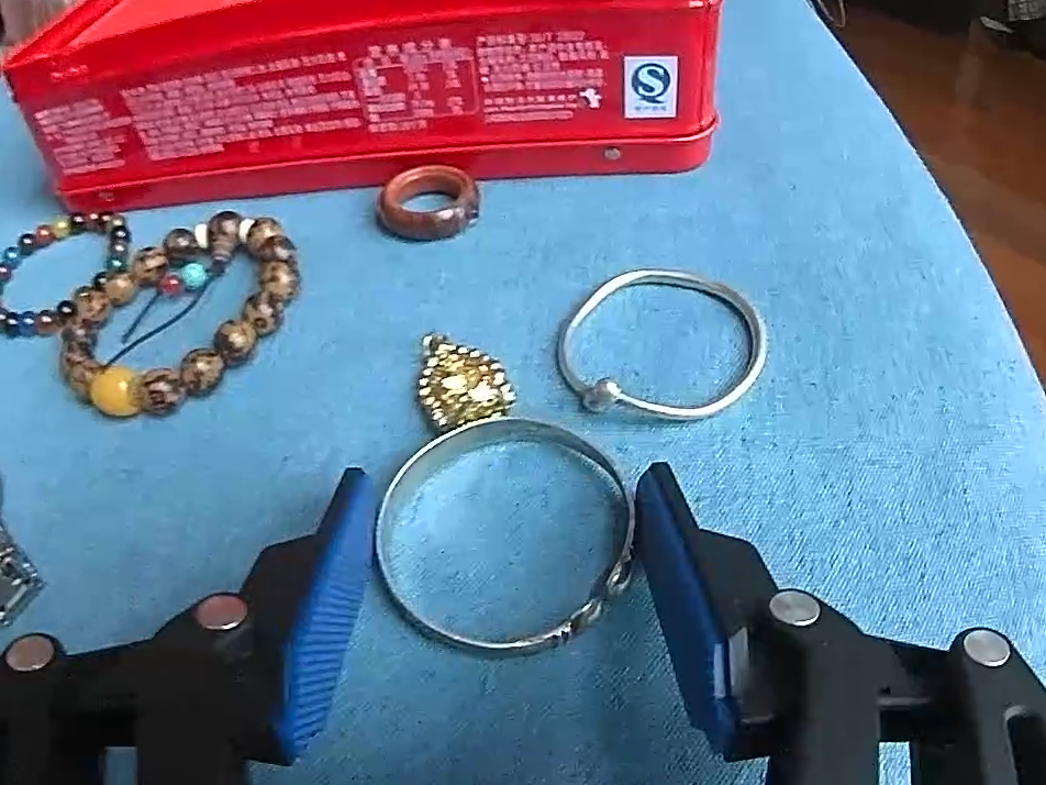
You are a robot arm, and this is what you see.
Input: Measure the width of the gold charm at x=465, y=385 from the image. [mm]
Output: 19 millimetres.
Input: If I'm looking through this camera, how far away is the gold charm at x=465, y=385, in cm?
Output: 14.5 centimetres.
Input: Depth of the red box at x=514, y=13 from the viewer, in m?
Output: 0.165 metres.
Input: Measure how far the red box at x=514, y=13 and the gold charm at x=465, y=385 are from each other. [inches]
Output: 3.8 inches.
